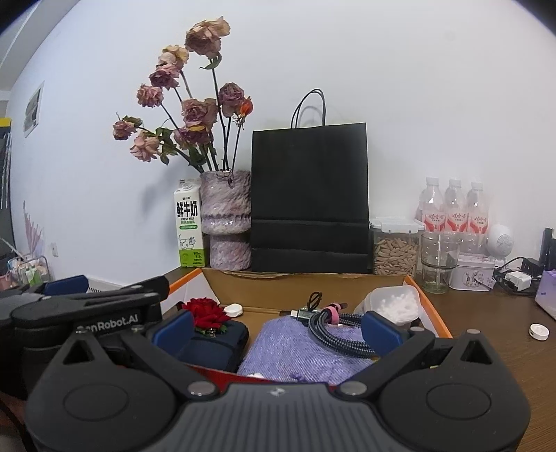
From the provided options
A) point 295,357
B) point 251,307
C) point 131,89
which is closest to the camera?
point 295,357

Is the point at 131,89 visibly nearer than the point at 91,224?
Yes

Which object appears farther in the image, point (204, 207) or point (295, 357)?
point (204, 207)

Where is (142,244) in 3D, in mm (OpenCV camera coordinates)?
(-497, -25, 847)

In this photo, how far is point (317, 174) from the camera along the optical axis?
0.507m

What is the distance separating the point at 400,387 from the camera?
0.052 m

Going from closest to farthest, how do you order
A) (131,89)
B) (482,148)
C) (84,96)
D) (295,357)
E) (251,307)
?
(295,357)
(251,307)
(482,148)
(131,89)
(84,96)

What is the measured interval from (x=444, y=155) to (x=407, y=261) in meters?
0.285

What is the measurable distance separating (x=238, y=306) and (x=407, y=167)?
488 millimetres

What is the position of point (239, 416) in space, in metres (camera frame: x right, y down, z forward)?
(-0.008, 0.035, 0.046)

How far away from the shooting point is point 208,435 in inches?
1.54

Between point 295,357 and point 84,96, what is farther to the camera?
point 84,96

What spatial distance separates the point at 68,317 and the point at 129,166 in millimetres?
900

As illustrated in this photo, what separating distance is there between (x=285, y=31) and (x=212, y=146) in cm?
40.8

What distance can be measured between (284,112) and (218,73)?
25.4 cm

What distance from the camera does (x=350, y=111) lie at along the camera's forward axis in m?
0.545

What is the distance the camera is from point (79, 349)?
0.065m

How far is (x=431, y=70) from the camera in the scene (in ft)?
1.460

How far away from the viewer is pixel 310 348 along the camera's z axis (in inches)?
8.68

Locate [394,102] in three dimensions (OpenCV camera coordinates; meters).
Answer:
(0.279, -0.361, 0.505)

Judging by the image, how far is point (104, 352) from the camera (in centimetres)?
6.3

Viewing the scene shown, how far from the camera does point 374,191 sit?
579 mm

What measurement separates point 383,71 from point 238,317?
25.32 inches
